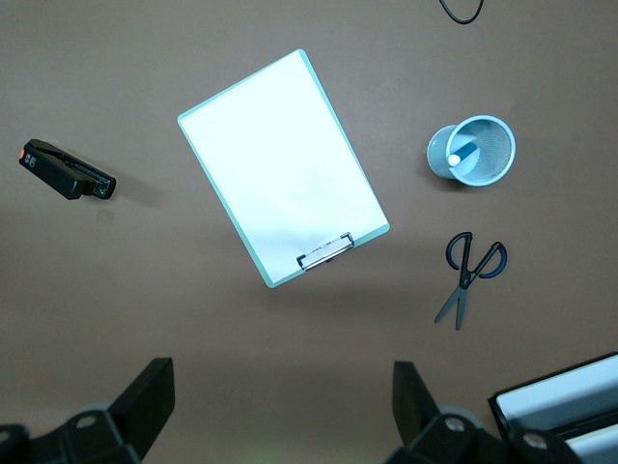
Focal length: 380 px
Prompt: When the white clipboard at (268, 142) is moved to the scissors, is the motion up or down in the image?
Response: Down.

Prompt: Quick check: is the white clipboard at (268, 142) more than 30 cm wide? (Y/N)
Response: N.

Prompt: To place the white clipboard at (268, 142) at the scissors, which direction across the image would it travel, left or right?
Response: Right.

